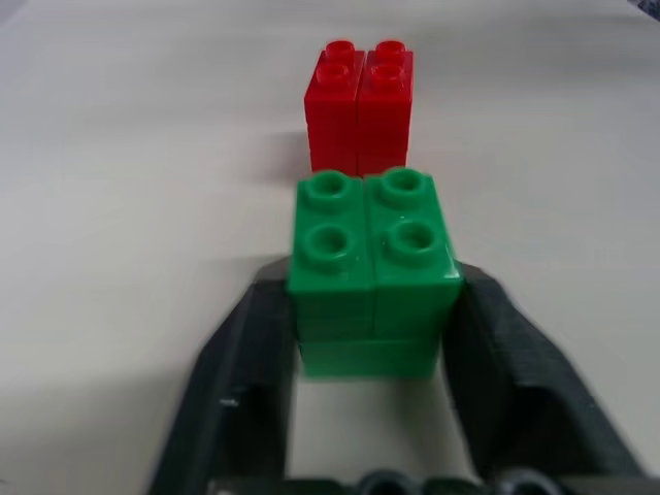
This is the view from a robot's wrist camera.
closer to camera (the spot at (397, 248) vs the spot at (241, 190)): the spot at (397, 248)
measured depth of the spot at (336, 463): 7.9 centimeters
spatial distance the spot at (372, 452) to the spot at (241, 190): 9.4 centimeters
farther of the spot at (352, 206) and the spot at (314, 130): the spot at (314, 130)
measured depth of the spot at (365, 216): 8.6 centimeters
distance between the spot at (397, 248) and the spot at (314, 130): 6.2 centimeters
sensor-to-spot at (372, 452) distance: 8.0 centimeters
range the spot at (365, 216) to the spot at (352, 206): 0.4 centimeters
